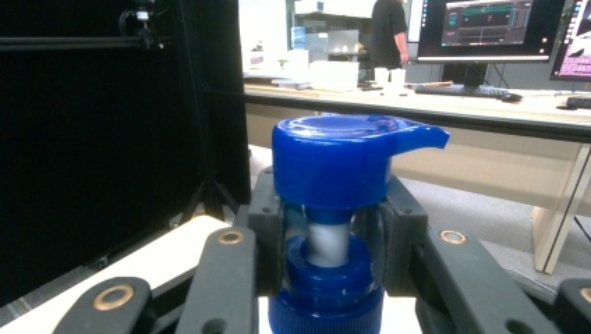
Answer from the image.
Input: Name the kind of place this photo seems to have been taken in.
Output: An office or lab workspace
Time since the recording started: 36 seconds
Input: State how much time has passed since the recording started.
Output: 36 seconds have passed since the recording started.
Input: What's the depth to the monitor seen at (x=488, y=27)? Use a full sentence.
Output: Looking through the camera, the monitor seen at (x=488, y=27) is about 1.47 m away.
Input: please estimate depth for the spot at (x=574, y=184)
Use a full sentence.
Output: The depth of the spot at (x=574, y=184) is 1.19 m.
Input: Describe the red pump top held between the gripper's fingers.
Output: It's blue, not red.
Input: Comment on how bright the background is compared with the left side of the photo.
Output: The background at the top is very bright and washed out, while the left side is almost black.
